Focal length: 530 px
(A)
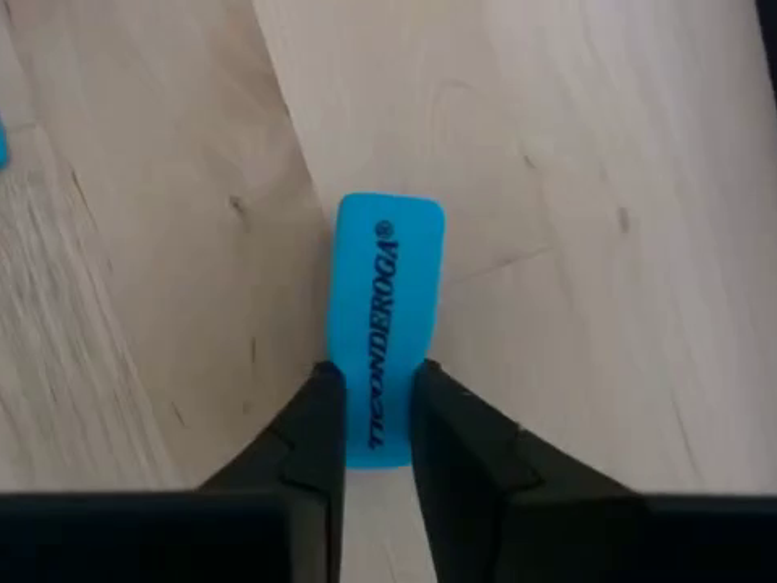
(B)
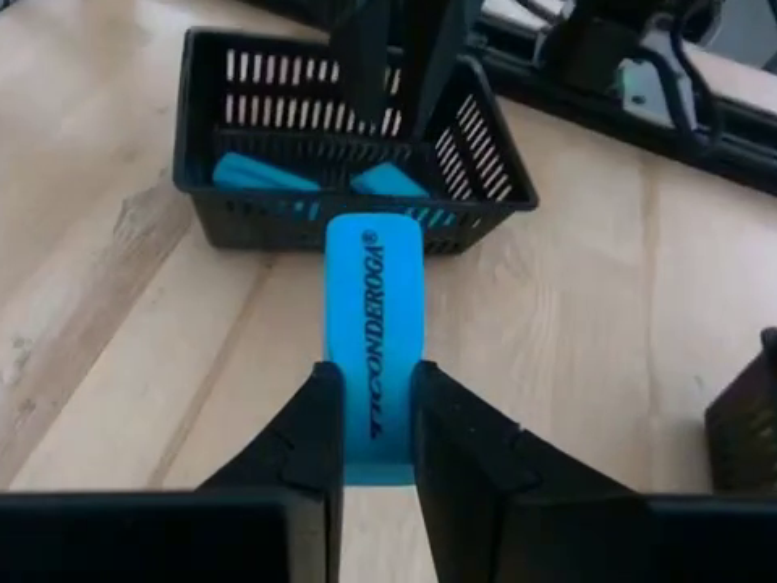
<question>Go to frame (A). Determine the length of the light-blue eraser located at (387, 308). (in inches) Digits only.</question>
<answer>2.0</answer>
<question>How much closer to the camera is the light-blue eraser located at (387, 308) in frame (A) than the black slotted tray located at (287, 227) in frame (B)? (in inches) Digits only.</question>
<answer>5.6</answer>
